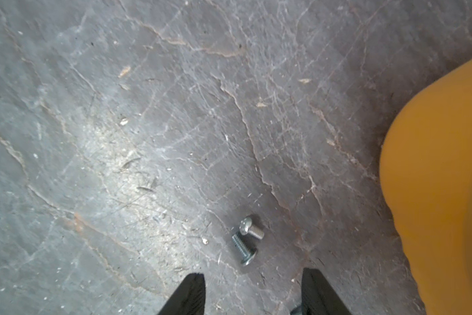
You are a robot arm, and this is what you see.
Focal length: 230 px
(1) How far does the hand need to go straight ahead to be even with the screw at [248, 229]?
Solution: around 3.3 cm
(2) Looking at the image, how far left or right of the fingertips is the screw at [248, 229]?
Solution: left: 0.4 cm
